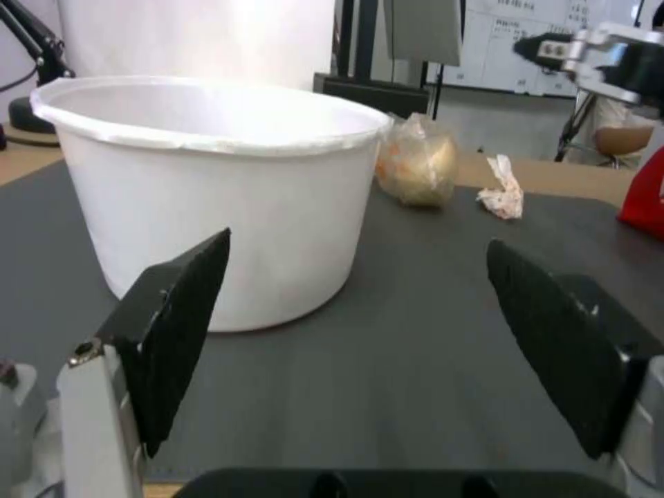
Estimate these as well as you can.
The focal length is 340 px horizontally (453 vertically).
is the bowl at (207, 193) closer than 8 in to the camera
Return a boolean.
True
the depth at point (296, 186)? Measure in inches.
Roughly 6.0 in.
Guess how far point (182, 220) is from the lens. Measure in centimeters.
Roughly 14.6 cm.
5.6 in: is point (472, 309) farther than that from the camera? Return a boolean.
True
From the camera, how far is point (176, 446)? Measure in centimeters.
Roughly 13.6 cm.
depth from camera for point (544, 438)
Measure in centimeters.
Roughly 15.9 cm.
